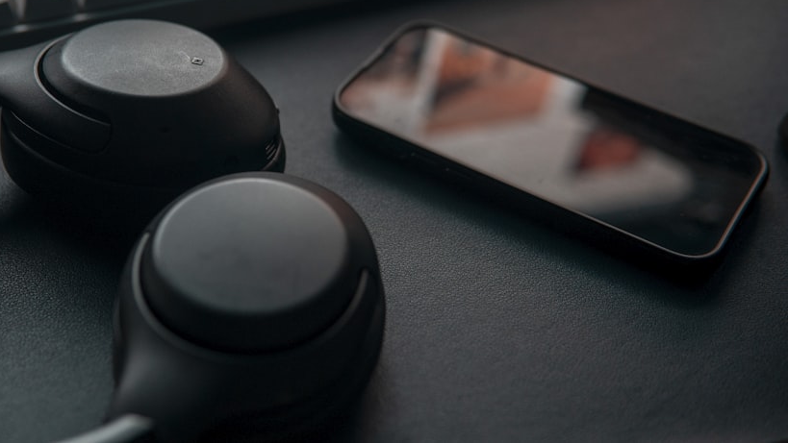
<question>Measure the straight-line distance from the ear cushion at (93, 186) to the smartphone at (552, 146). (Unit: centimetres) Format: JSON</question>
<answer>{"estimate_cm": 17}</answer>
<question>The ear cushion at (93, 186) — real length? (Unit: centimetres) Format: JSON</question>
<answer>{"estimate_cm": 9}</answer>
<question>the depth at the ear cushion at (93, 186)? (Unit: centimetres) Format: JSON</question>
<answer>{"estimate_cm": 47}</answer>
